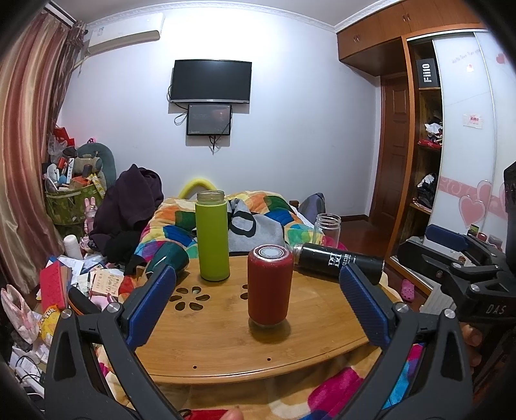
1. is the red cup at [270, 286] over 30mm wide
yep
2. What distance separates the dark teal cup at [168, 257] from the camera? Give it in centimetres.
36cm, roughly.
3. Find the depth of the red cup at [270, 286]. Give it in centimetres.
That's 24cm.
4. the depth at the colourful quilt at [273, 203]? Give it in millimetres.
1137mm, roughly.
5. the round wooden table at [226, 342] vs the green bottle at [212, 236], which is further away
The green bottle lies farther out.
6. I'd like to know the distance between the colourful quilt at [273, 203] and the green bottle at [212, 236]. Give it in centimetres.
Around 79cm, point to point.
